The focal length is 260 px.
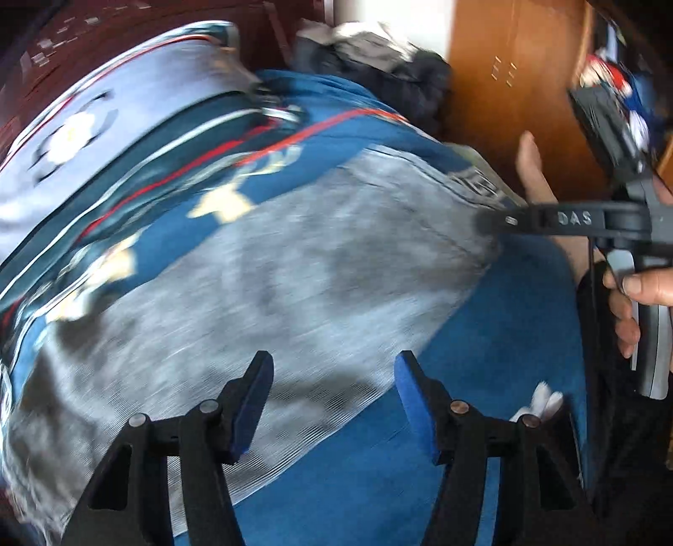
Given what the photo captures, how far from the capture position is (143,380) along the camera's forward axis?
0.154 meters

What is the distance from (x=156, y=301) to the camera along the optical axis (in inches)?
6.94

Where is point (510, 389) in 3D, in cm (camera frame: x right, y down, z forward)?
(13.2, 7.5, 14.8)

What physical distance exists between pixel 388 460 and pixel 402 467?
1.1 centimetres

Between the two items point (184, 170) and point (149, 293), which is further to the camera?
point (184, 170)

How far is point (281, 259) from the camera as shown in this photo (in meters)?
0.194

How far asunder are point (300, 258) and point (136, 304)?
14.6 centimetres

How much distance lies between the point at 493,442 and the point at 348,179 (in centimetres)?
22.6

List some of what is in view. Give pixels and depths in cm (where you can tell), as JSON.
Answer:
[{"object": "grey washed jeans", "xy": [295, 273], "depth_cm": 19.0}, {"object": "folded striped quilt", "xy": [105, 114]}, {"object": "wooden cabinet", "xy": [505, 63]}, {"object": "blue patterned blanket", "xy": [484, 378], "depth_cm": 15.4}]

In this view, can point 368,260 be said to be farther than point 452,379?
Yes

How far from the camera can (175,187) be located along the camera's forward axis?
0.246 metres

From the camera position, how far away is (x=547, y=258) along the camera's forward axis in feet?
0.692

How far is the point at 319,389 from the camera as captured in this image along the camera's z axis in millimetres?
156

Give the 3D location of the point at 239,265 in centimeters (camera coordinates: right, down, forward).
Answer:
(-7.2, -1.8, 19.4)

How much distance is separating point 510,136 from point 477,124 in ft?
0.594

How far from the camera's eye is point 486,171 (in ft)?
2.288

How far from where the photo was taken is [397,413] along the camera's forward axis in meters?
0.148
